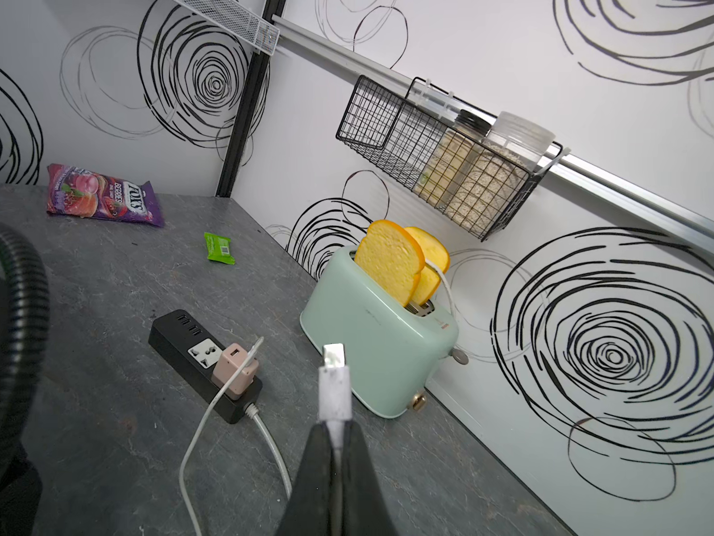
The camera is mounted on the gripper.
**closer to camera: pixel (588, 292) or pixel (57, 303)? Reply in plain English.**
In this photo, of pixel (588, 292) and pixel (57, 303), the one closer to the camera is pixel (57, 303).

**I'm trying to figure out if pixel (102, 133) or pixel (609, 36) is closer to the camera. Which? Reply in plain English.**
Checking pixel (102, 133) against pixel (609, 36), the one with less depth is pixel (609, 36).

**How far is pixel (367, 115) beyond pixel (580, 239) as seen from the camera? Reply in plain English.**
The camera's distance to pixel (367, 115) is greater than its distance to pixel (580, 239) by 9.8 centimetres.

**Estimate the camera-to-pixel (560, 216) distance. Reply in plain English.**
The estimated depth of pixel (560, 216) from the camera is 48.1 centimetres.

